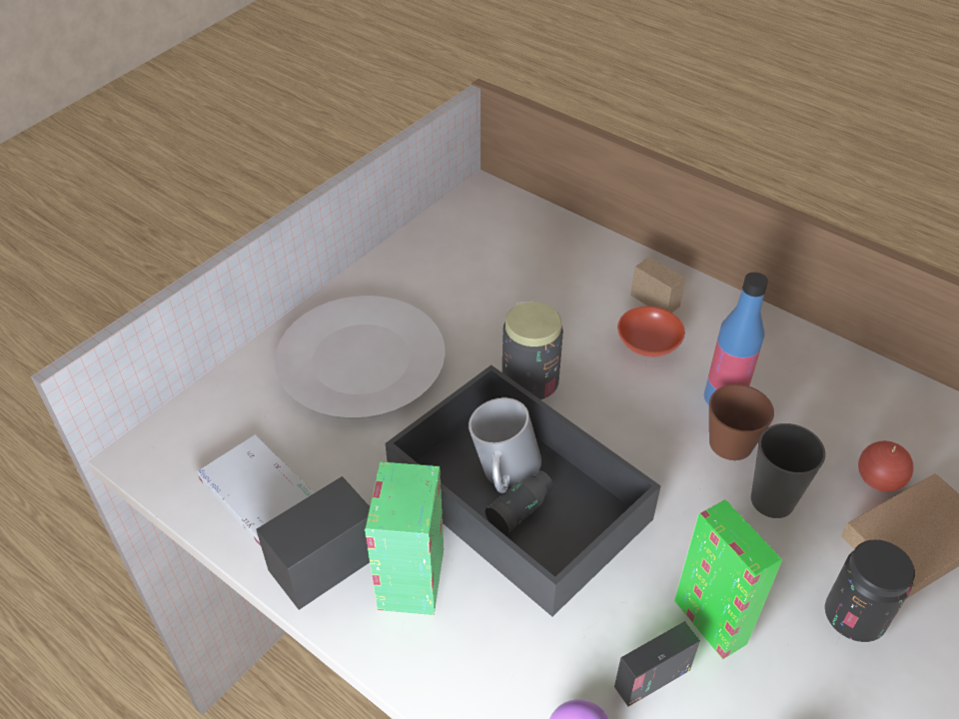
> From this vantage point, how far off is the box at (406, 537), in m? No need to be exact. Leave out the unit.
1.1
> What's the distance between the box at (406, 537) and the jar at (532, 348), in m? No need to be exact. Leave out the unit.
0.4
> what's the real distance the spot at pixel (175, 555) to the bottle at (739, 339)
I need it in m. No need to be exact. Leave out the unit.
1.0
> How far apart, point to point, are the cup at (788, 454) and the spot at pixel (690, 176), in m? No need to be exact. Leave out the unit.
0.5
> distance from camera to the cup at (788, 454), in m? No need to be exact. Leave out the unit.
1.3
> What's the distance from my viewpoint to the jar at (532, 348), in m? No need to be exact. Leave out the unit.
1.3
